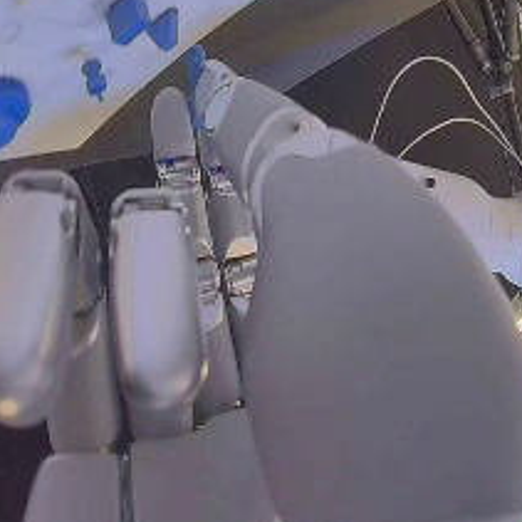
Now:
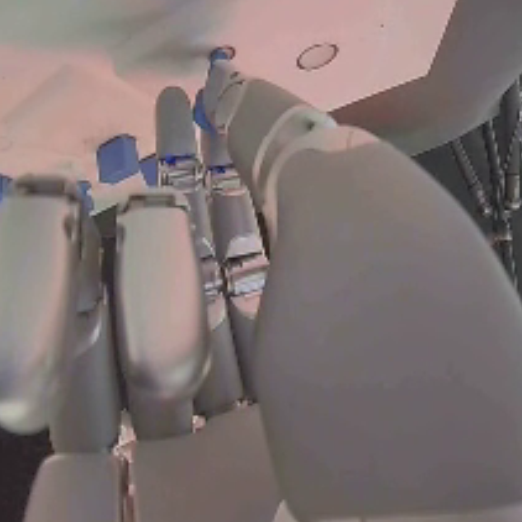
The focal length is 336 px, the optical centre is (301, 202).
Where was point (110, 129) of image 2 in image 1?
out of view
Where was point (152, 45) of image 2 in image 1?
out of view
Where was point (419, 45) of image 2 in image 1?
out of view
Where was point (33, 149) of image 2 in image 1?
[42, 28]
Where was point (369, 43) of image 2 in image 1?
out of view
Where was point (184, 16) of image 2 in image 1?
out of view
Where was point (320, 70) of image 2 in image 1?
out of view
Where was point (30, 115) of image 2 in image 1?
out of view
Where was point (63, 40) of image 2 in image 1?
out of view
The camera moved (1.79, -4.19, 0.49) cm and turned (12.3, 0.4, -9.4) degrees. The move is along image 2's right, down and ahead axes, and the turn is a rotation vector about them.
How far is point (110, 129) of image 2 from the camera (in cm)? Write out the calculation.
Match in image 1: out of view, so can't triangulate
Estimated depth ≈ 16.1 cm
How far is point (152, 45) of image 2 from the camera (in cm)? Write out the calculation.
Match in image 1: out of view, so can't triangulate
Estimated depth ≈ 12.0 cm
